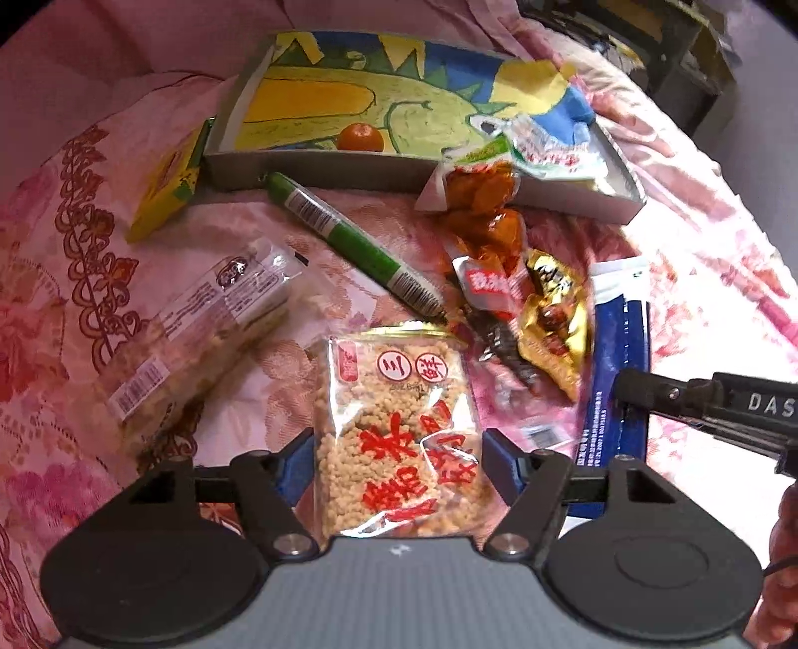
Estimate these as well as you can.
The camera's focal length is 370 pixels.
Which is more close to camera, the yellow-green dinosaur drawing or the green tube-shaped snack stick?
The green tube-shaped snack stick is closer to the camera.
need width of the green tube-shaped snack stick
I'd estimate 0.7 inches.
